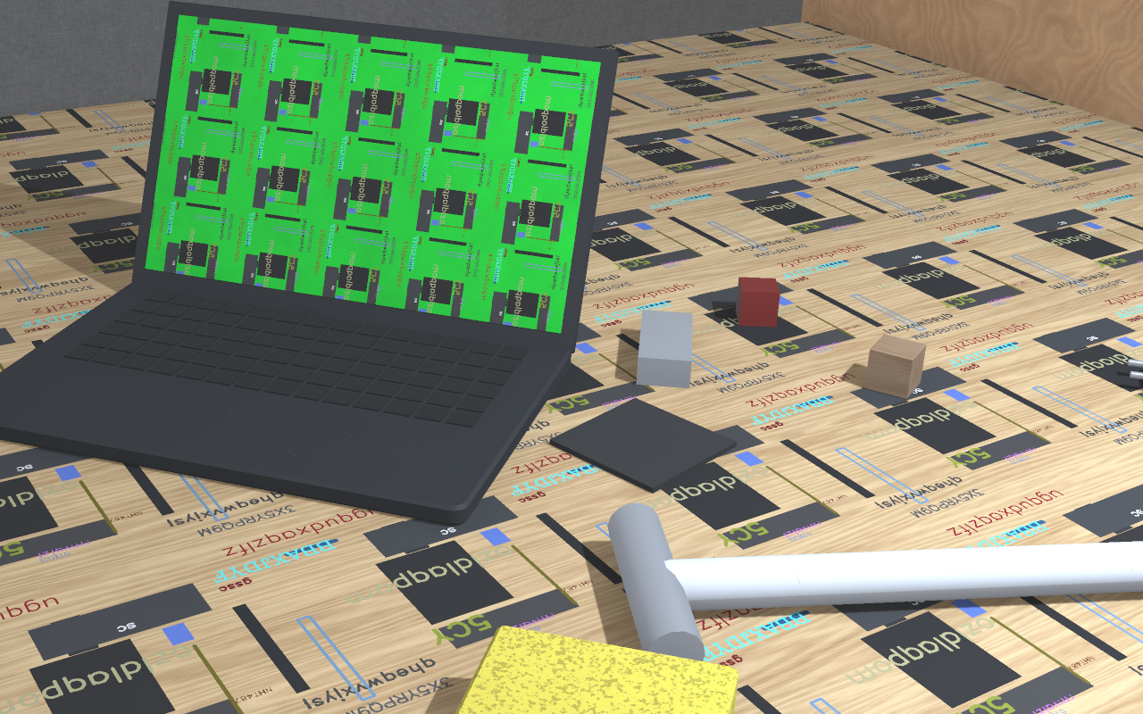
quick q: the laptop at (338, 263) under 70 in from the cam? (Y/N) Y
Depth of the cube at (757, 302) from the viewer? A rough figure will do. around 40 in
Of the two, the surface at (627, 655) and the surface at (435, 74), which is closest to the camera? the surface at (627, 655)
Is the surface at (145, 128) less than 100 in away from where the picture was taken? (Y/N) Y
